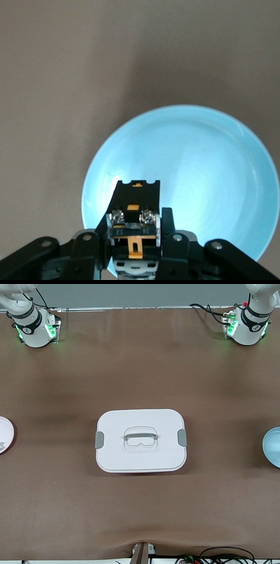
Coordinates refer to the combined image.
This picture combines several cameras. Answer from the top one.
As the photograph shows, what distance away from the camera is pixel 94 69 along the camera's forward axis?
0.21 metres

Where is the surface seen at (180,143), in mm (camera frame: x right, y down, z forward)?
(39, 3, 215)

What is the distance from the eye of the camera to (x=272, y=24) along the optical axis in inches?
8.26

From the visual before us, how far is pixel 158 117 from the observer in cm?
20.6

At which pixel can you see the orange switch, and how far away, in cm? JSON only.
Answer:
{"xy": [135, 239], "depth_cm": 11.6}

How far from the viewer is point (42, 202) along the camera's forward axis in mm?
227

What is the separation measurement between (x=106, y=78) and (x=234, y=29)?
13.1 centimetres

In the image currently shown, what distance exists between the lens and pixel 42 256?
10.3 centimetres

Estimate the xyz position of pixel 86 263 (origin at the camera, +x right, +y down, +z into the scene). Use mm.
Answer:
(-21, 49, 90)

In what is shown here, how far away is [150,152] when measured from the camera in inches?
8.48

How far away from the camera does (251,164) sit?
0.701 feet

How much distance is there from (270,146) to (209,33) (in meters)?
0.13

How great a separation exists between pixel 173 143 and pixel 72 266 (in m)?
0.15

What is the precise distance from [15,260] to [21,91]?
0.16 metres

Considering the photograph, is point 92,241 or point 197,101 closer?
point 92,241

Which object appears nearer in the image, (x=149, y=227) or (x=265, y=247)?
(x=149, y=227)

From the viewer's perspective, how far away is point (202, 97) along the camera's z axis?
0.22 m

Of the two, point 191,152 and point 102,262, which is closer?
point 102,262
